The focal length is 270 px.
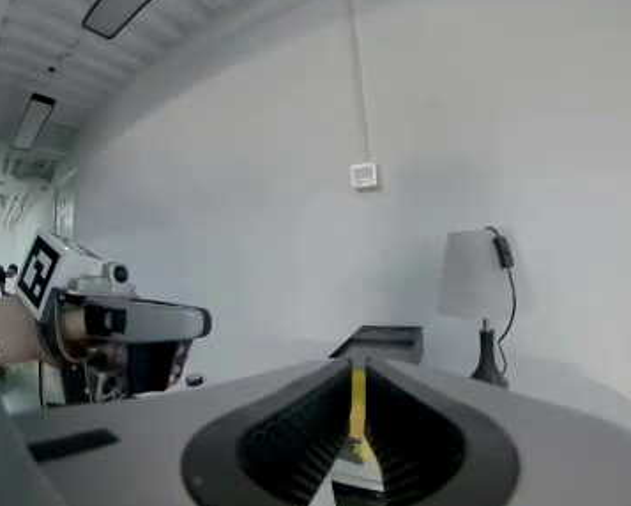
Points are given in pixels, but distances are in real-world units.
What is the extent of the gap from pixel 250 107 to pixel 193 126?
418 mm

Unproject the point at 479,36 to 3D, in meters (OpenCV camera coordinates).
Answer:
(0.562, -0.768, 0.647)

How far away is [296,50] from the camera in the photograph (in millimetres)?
1008

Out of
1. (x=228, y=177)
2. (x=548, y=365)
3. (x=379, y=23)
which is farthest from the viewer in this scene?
(x=228, y=177)

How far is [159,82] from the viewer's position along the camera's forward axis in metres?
1.546

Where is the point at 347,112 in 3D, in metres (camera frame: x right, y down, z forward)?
(0.109, -0.525, 0.905)

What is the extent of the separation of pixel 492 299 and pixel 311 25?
1.297m

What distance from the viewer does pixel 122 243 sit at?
172.6 centimetres

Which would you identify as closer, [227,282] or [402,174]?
[402,174]

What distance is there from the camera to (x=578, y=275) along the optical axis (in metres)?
0.566

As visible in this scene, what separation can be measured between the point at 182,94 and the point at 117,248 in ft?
3.855

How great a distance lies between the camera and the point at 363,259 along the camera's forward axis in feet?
2.953

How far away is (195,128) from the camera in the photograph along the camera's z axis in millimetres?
1322

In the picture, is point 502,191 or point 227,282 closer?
point 502,191

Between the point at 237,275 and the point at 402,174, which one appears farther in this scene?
the point at 237,275

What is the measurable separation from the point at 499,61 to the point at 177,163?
1.598m

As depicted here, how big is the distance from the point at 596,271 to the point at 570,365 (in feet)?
1.010

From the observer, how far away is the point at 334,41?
0.917 metres

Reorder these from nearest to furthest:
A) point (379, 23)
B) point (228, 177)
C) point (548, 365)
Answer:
point (548, 365)
point (379, 23)
point (228, 177)

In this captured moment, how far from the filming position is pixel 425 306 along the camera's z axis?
0.804 meters

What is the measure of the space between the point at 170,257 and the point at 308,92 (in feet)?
3.667

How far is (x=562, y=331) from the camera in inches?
23.36

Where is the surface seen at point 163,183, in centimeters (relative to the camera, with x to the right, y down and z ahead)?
(-90.3, -39.0, 145.8)
